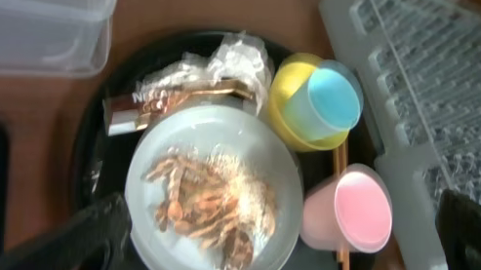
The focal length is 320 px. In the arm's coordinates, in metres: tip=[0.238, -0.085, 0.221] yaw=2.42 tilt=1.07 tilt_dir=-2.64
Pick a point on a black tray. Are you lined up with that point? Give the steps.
Black tray: at (101, 151)
Going straight down, the gripper lands at: (140, 249)
Offset right in the image ≈ -0.048 m
Offset up in the image ≈ 0.080 m
Image right, in the arm's axes = (cos(yaw), sin(yaw)) = (cos(2.42), sin(2.42)) = (-0.751, 0.661)
Image up, in the arm's axes = (-sin(yaw), cos(yaw)) = (-0.661, -0.751)
Move = offset right × image right + offset up × image up = -0.048 × (-0.751, 0.661) + 0.080 × (-0.661, -0.751) = (-0.017, -0.092) m
Target = tip + move = (0.238, -0.085) + (-0.017, -0.092) = (0.221, -0.177) m
Distance to move = √((-0.017)² + (-0.092)²) = 0.094 m
Lined up (within 0.02 m)? 0.094 ≥ 0.02, so no
